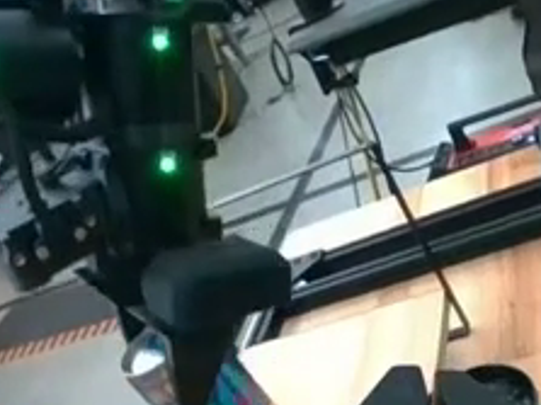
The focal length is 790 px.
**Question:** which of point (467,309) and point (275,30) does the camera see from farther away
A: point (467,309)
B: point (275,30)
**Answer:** B

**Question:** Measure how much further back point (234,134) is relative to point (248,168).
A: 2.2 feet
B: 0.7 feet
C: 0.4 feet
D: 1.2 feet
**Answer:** A

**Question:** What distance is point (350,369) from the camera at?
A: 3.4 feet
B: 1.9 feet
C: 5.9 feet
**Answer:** B

